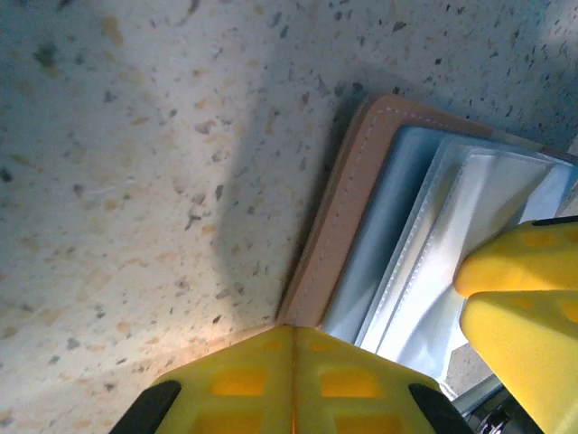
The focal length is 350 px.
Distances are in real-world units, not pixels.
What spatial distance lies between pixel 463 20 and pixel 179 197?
77 mm

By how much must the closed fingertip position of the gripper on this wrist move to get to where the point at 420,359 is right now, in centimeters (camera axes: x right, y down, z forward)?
(5.3, 2.4, 5.1)

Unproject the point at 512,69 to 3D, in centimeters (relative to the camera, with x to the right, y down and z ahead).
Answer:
(6.6, -4.4, 10.3)

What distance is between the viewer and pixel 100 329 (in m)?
0.064

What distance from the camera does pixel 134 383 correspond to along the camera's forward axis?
75 mm

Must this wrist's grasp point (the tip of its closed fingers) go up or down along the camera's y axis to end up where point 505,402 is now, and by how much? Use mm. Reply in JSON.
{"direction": "down", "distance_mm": 171}

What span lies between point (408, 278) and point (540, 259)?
5.2 centimetres

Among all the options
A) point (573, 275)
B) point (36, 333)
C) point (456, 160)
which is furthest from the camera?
point (573, 275)

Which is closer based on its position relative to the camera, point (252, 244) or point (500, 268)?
point (252, 244)

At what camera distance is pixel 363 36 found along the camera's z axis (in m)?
0.068

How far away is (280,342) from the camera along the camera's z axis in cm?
7.9

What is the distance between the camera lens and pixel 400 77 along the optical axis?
0.257 feet

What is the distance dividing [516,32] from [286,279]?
0.302 ft

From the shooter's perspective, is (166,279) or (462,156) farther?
(462,156)

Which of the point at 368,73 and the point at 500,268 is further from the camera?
the point at 500,268

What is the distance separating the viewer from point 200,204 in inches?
2.53

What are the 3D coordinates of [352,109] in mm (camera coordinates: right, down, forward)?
(14, -23, 75)

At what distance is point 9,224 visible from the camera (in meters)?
0.048

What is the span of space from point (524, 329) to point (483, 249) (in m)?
0.039

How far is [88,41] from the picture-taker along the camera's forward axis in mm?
44

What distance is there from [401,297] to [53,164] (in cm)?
9.5

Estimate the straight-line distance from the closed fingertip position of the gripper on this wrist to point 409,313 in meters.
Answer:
0.047

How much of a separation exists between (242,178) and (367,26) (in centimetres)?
3.8

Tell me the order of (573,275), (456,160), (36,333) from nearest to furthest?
(36,333)
(456,160)
(573,275)

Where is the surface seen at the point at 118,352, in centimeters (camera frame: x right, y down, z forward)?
(-3.4, 2.7, 6.9)

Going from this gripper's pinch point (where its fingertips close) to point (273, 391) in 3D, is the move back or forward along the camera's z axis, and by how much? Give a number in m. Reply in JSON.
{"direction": "back", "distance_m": 0.033}

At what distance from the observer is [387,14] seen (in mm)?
69
